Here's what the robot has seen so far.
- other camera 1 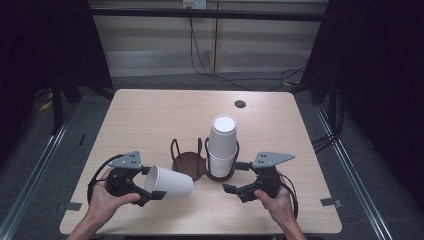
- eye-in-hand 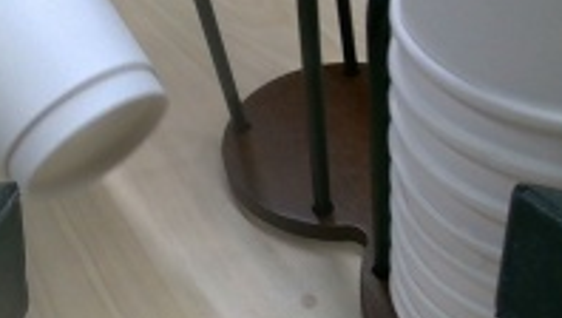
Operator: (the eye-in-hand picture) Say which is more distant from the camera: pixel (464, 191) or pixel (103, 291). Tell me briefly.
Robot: It's pixel (103, 291).
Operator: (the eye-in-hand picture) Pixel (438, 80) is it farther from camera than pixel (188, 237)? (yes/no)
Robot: no
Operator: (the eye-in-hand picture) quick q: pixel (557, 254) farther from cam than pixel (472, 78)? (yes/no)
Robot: no
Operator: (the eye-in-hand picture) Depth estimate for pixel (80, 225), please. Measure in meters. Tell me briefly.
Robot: About 0.278m.
